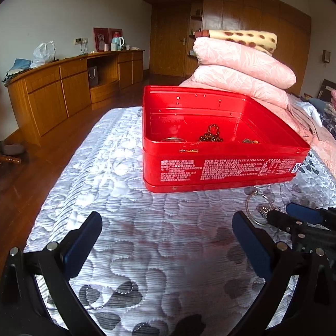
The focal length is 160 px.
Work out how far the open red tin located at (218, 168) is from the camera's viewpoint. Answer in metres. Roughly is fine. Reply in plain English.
Close to 0.16m.

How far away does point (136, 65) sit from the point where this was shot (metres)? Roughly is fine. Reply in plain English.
I'd say 2.24m.

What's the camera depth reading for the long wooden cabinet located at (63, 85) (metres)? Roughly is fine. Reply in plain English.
1.10m, roughly.

